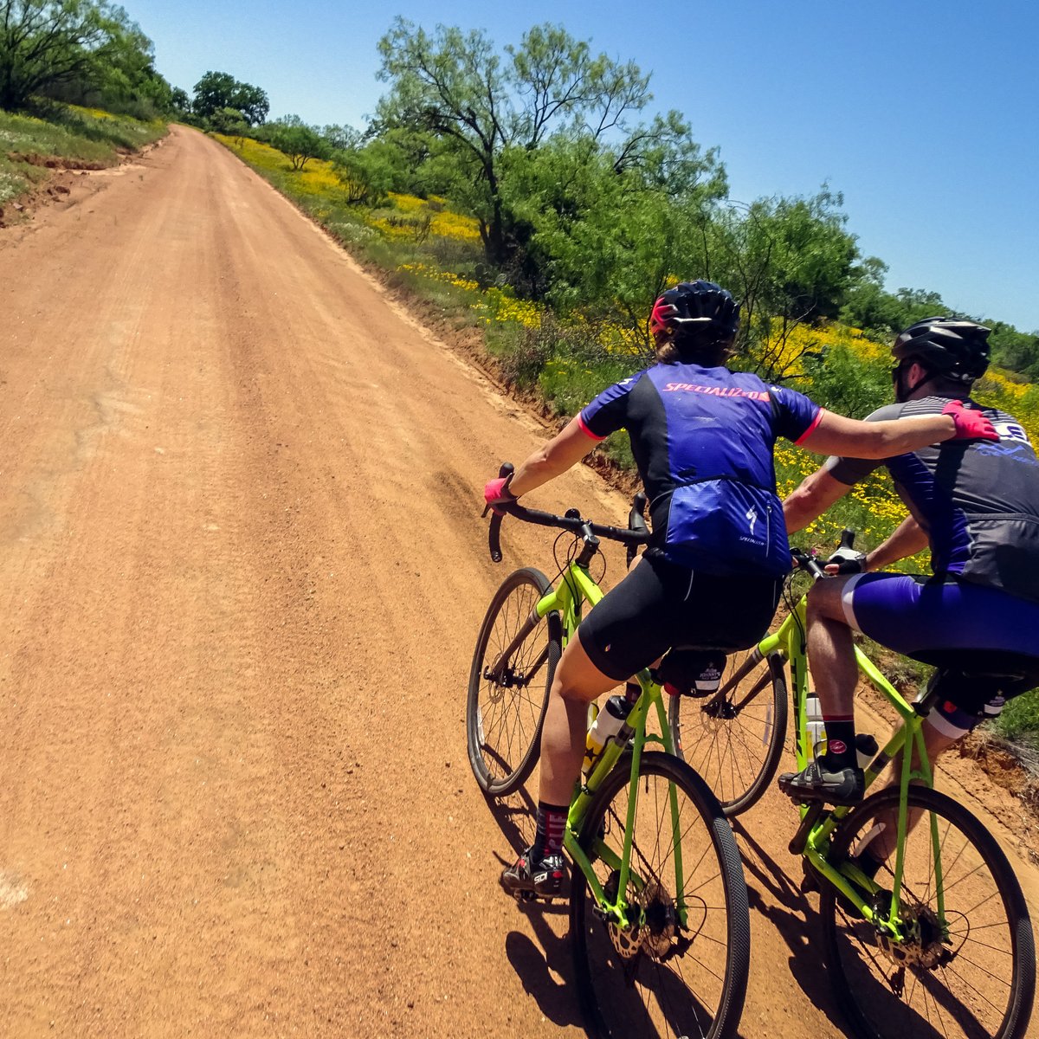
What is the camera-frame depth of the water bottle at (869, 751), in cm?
284.4
